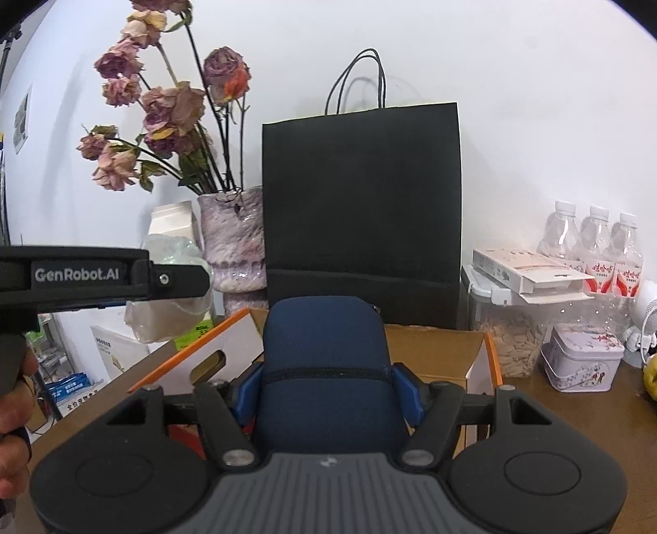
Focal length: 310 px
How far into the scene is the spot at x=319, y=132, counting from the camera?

About 12.9 inches

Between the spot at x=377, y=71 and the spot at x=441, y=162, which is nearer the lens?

The spot at x=441, y=162

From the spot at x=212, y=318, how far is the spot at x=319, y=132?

About 12.5 inches

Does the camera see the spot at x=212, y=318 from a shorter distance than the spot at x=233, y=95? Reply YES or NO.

NO

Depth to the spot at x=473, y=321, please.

About 13.0 inches

